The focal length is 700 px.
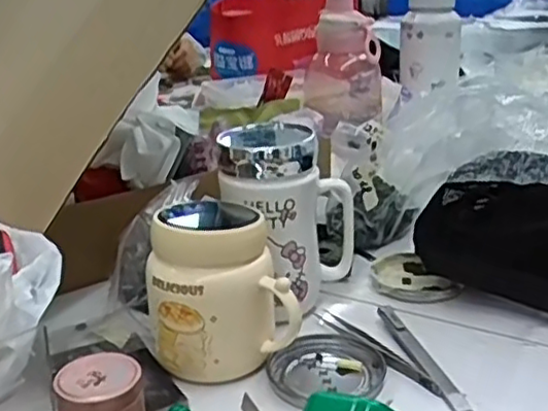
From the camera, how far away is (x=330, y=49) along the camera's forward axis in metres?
0.924

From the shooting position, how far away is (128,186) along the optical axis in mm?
628

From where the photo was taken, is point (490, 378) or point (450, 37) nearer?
point (490, 378)

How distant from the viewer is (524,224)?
0.536 metres

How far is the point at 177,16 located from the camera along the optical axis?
0.526 m

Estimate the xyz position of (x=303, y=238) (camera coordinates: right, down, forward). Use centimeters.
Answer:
(2.2, 2.5, 53.1)

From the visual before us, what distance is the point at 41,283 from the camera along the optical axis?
17.59 inches

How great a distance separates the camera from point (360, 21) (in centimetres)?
86.7

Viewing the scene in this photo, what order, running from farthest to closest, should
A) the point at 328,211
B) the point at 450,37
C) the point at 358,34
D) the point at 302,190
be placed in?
the point at 450,37 > the point at 358,34 > the point at 328,211 > the point at 302,190

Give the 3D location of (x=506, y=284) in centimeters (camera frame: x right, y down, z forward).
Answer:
(18.0, 6.2, 54.3)

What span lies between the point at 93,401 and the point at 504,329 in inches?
12.62

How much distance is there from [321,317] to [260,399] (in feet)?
0.367

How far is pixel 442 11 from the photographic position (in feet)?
3.822

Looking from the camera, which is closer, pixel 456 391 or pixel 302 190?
pixel 456 391

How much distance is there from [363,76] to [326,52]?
59 mm

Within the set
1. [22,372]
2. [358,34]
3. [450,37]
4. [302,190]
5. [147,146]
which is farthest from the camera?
[450,37]

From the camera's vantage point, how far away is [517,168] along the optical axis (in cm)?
52.6

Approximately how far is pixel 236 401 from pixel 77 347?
0.427 ft

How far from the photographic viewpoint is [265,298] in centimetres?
47.4

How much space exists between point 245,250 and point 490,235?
0.210 meters

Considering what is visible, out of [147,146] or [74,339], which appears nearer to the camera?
[74,339]

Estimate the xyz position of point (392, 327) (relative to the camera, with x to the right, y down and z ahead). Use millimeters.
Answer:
(90, 91, 528)

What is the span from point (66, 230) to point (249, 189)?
0.651 feet
